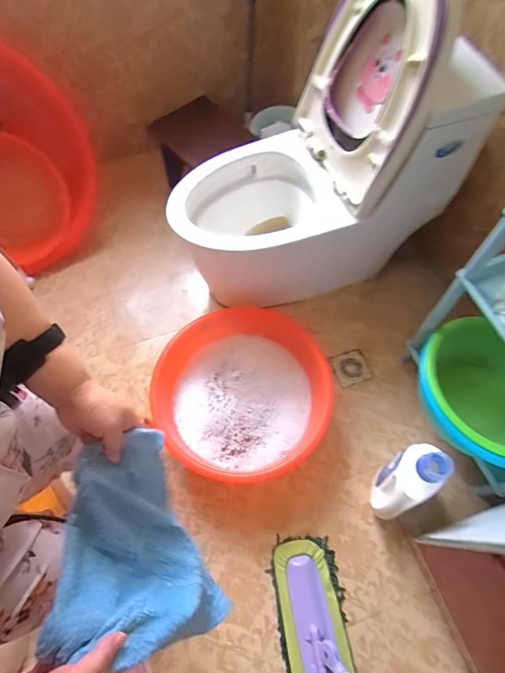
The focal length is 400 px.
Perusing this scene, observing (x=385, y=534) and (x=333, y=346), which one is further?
(x=333, y=346)

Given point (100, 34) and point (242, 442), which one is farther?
point (100, 34)

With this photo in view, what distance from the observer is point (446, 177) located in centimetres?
103.7

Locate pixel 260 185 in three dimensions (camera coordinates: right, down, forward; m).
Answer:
(0.025, -0.487, 1.265)

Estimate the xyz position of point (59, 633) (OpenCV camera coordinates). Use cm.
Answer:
(-18.1, 27.7, 37.3)

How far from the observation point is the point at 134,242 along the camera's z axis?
5.080 ft

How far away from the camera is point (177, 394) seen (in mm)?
1173

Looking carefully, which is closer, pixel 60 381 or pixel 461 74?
pixel 60 381

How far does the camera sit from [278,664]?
962 mm

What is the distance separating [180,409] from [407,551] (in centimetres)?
70.9

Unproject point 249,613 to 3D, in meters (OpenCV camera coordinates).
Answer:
(-0.010, 0.683, 1.002)

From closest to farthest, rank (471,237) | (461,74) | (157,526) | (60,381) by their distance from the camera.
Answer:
(60,381), (157,526), (461,74), (471,237)

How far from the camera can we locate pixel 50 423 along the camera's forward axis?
0.609 metres

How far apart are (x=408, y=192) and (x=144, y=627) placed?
1055 millimetres

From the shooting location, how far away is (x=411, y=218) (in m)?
1.185

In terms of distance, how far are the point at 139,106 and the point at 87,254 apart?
2.003ft

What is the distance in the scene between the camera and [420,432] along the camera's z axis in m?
1.189

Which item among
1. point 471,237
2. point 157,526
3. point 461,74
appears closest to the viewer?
point 157,526

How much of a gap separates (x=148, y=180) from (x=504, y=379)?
1438mm

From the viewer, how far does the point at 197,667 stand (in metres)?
0.946

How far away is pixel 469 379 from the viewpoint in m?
1.194

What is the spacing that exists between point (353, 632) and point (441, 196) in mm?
1156

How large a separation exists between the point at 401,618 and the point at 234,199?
126.3cm
